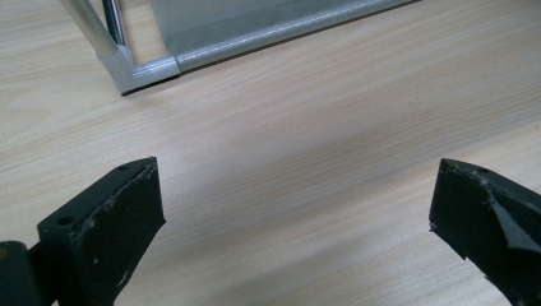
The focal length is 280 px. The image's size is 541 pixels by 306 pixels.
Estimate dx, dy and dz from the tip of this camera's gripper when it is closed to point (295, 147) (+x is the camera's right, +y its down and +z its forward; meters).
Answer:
(0.004, -0.011, 0.034)

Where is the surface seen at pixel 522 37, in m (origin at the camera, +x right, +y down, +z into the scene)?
(0.160, -0.074, 0.175)

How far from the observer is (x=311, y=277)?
4.82 inches

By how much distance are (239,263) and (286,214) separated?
0.101ft

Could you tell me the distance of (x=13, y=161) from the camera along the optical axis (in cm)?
14.5

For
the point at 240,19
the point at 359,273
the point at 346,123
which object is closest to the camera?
the point at 359,273

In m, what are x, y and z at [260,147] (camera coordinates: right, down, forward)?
(-0.005, -0.003, 0.147)

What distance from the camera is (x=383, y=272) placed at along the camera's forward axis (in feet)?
0.404

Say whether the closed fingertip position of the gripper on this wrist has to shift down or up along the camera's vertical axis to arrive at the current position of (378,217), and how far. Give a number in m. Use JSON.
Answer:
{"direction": "down", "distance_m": 0.023}

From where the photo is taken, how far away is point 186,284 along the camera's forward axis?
12.2cm

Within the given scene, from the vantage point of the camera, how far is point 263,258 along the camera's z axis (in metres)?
0.126

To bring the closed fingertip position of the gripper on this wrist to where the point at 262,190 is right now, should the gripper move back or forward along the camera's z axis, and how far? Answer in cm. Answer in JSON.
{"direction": "forward", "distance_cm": 2.5}

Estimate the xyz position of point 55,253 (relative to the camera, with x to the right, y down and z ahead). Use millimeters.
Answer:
(-46, 21, 58)

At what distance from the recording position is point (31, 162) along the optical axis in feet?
0.474

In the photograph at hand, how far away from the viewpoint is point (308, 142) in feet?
0.487

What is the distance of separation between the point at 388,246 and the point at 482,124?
9.0 centimetres

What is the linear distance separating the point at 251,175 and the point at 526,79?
17.1 cm

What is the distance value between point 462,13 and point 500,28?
0.082 ft

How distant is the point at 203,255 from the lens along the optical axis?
12.6cm

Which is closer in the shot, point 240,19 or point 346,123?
point 346,123

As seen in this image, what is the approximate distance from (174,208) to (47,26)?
0.519 feet

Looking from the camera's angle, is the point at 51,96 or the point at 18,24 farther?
the point at 18,24

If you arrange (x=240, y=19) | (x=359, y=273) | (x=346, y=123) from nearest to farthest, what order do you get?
(x=359, y=273), (x=346, y=123), (x=240, y=19)

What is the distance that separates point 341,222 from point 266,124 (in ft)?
0.211

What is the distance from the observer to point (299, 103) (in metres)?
0.158

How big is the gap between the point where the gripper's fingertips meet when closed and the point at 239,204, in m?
0.038

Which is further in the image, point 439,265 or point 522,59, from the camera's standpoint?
point 522,59
